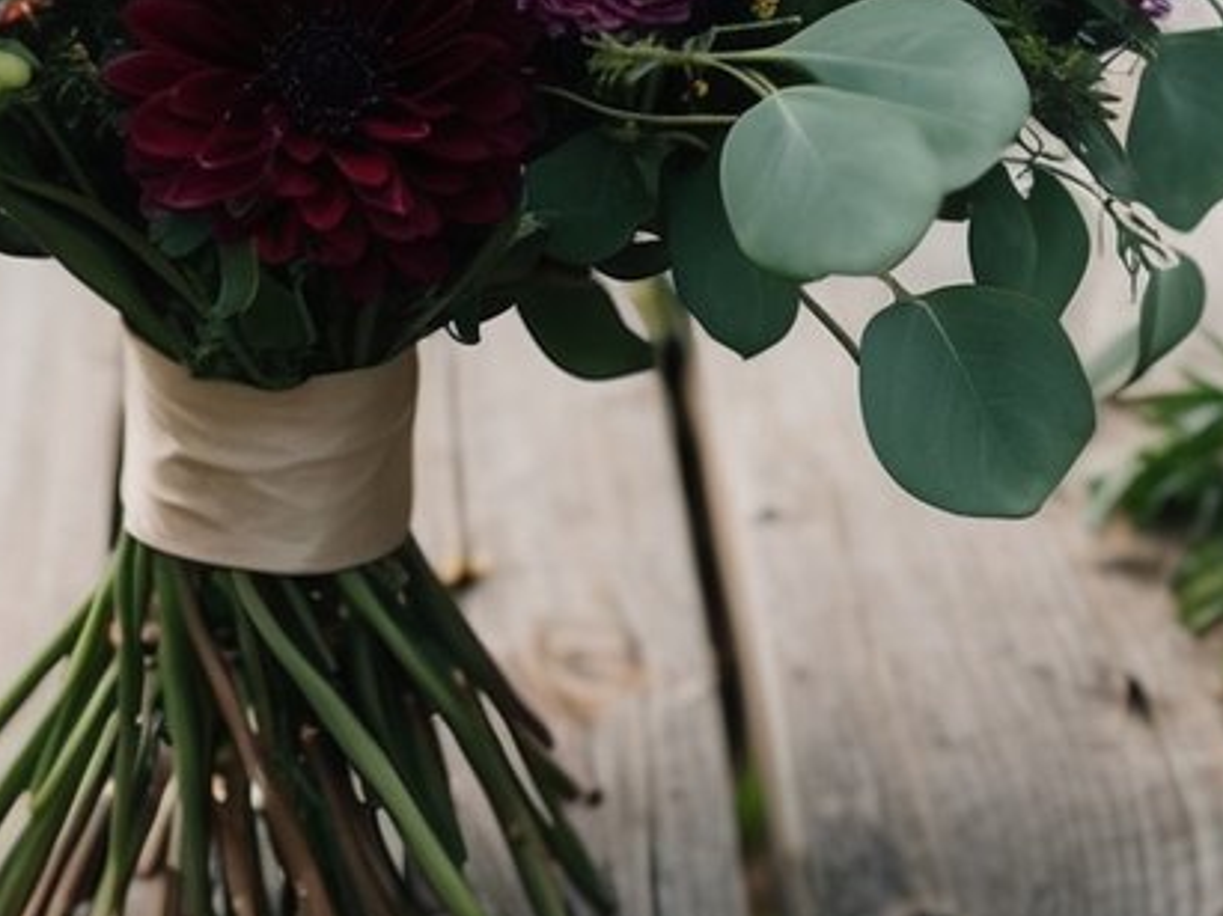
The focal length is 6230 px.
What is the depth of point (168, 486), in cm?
127.3
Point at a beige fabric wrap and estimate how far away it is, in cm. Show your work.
Pixel: (266, 468)
Endpoints: (126, 459), (409, 474)
Span in the image = √((409 − 126)² + (474 − 459)²) = 283 px
Physical span ≈ 5.7 cm
Depth = focal length × physical span ÷ span in the image = 6230 × 5.7 ÷ 283 = 125.5 cm
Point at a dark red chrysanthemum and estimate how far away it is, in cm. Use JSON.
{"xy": [328, 81], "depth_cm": 115.0}
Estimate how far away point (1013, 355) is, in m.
1.186
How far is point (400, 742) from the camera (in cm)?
131.3
